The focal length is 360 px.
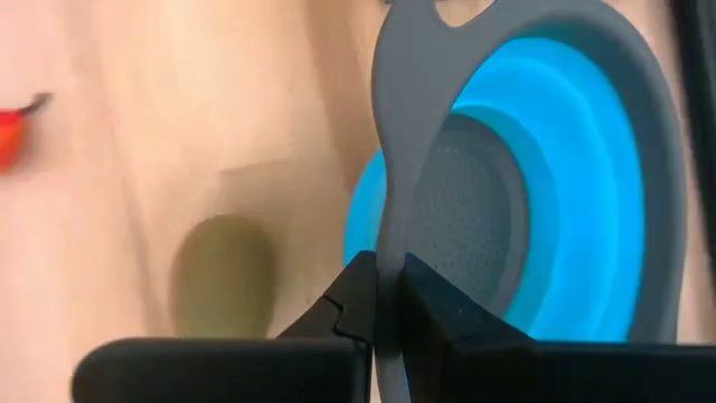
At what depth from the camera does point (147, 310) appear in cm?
19.6

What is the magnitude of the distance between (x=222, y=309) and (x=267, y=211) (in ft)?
0.200

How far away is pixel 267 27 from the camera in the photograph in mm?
210

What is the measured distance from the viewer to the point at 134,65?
7.68 inches

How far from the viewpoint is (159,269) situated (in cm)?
19.8

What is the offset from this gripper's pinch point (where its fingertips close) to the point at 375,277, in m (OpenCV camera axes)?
(-0.006, -0.001, -0.022)

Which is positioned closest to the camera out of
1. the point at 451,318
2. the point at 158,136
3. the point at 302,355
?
the point at 302,355

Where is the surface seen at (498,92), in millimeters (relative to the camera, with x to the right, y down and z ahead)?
(56, -43, 140)

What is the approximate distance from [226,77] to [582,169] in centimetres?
18.7

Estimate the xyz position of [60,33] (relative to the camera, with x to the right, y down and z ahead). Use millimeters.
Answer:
(-153, -89, 188)

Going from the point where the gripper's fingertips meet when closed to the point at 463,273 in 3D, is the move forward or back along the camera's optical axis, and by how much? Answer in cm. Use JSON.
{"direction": "forward", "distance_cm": 3.9}

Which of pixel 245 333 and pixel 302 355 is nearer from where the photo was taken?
pixel 302 355

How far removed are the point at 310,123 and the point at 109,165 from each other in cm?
11.1

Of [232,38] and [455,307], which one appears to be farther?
[232,38]

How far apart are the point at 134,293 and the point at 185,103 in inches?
4.23

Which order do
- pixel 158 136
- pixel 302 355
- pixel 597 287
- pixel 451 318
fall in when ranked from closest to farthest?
pixel 302 355, pixel 451 318, pixel 597 287, pixel 158 136

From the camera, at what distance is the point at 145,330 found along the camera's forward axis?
0.196 m

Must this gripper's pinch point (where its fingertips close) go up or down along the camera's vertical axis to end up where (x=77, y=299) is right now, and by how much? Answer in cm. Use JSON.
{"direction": "down", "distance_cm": 3.1}

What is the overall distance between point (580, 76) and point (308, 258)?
161 mm

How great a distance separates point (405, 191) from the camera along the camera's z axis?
0.292 feet

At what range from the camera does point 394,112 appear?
87 millimetres

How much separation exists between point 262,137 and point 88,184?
9.4cm

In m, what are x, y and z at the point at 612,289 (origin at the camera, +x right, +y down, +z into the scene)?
(0.114, 0.038, 0.159)

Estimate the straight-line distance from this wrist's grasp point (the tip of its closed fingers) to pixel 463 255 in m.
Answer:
0.052

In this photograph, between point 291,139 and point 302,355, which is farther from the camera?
point 291,139

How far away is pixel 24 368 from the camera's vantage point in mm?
184

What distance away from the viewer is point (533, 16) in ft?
0.378
